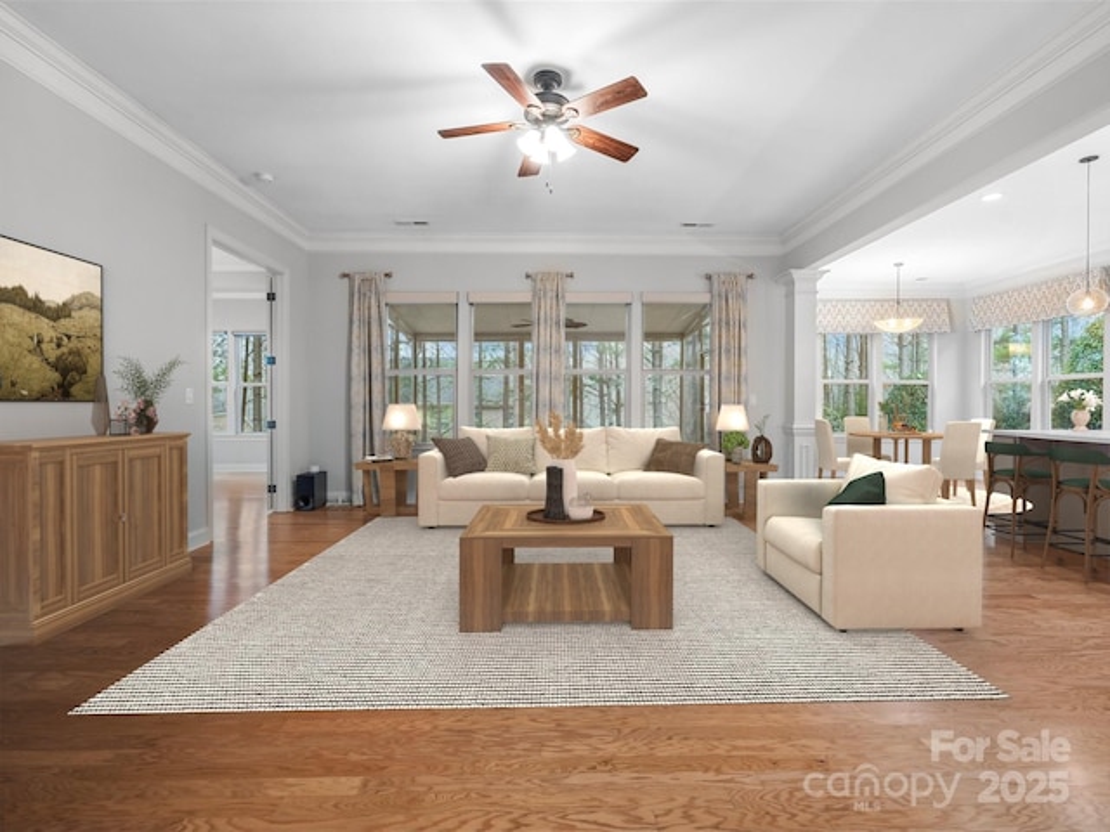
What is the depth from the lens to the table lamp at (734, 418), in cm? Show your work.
Edges: (715, 424), (749, 424)
Actual span across the view ~ 34.2 cm
Span in the image = 749 - 715 = 34 px
Focal length ~ 590 px
Depth = focal length * actual span / span in the image = 590 * 34.2 / 34 = 593.5 cm
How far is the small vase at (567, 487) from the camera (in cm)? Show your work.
Edges: (556, 459), (570, 516)
Actual span across the view ~ 32.6 cm
Span in the image = sqrt((570 - 556)**2 + (516 - 459)**2) = 59 px
Depth = focal length * actual span / span in the image = 590 * 32.6 / 59 = 326.0 cm
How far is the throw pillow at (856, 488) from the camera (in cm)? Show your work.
Edges: (827, 501), (886, 501)
Actual span across the view ~ 29.9 cm
Span in the image = 886 - 827 = 59 px
Depth = focal length * actual span / span in the image = 590 * 29.9 / 59 = 299.0 cm
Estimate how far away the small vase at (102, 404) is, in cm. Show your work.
Edges: (101, 373), (101, 436)
Actual span across the view ~ 37.0 cm
Span in the image = 436 - 373 = 63 px
Depth = focal length * actual span / span in the image = 590 * 37.0 / 63 = 346.5 cm
